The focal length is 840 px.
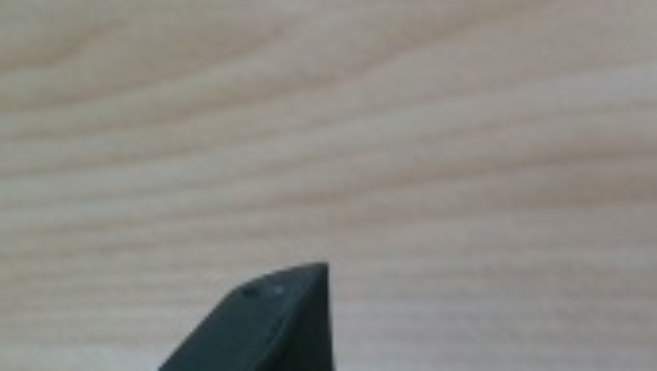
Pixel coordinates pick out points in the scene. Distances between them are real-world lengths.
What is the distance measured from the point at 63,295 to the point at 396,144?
7.0cm

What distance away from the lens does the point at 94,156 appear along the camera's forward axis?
0.196 m

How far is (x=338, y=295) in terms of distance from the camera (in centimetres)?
14.9

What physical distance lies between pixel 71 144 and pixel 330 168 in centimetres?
6.5

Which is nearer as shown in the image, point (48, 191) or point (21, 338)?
point (21, 338)

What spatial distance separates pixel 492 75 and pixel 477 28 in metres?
0.014

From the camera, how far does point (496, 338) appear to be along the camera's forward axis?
0.131 meters

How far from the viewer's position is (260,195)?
171 mm

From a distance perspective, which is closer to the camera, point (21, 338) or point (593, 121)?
point (593, 121)

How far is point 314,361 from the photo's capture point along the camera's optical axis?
0.094m

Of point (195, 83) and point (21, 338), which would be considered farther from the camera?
point (195, 83)

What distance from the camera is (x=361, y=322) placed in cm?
14.3

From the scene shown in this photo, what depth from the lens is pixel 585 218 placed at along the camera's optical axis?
0.454 ft

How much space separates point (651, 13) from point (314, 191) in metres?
0.075

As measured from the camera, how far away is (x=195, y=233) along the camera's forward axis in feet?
0.560

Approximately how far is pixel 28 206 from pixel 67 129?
21 millimetres

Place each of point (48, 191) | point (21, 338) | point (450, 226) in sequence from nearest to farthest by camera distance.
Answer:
point (450, 226)
point (21, 338)
point (48, 191)

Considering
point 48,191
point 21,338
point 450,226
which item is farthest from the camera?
point 48,191

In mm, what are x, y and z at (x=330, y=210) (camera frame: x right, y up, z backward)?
(1, -5, -162)

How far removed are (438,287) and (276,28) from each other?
85 millimetres

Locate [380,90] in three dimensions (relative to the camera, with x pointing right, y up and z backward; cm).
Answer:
(1.1, 1.9, -17.6)

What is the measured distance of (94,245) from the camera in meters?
0.179

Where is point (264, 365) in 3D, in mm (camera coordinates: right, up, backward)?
(-6, -17, -80)
